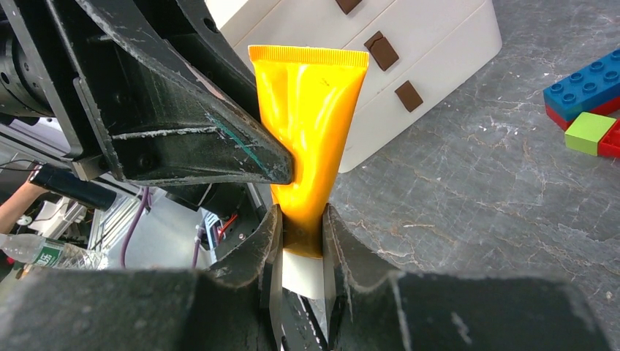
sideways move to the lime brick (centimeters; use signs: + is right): 24
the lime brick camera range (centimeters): 27
